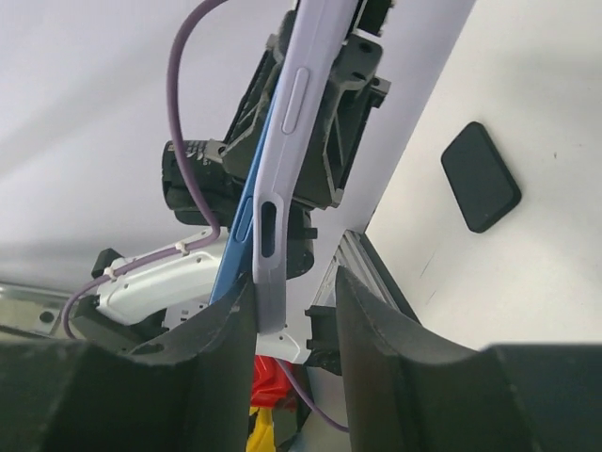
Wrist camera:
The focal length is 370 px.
The estimated depth of the surface at (x=198, y=40) from the camera is 59 cm.
Between the surface at (x=488, y=121) and the surface at (x=81, y=243), the nearer to the camera turns out to be the surface at (x=488, y=121).
The surface at (x=496, y=204) sits 42 cm from the camera.
By my estimate, the surface at (x=580, y=242) is 34 cm from the camera.
